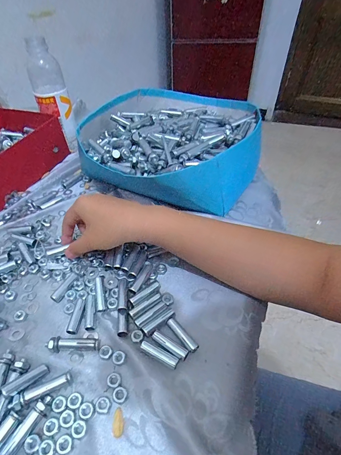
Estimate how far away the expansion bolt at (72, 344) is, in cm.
26.9
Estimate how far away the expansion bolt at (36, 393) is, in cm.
23.9
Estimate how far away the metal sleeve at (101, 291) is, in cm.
30.7
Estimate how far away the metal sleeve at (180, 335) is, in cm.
26.9
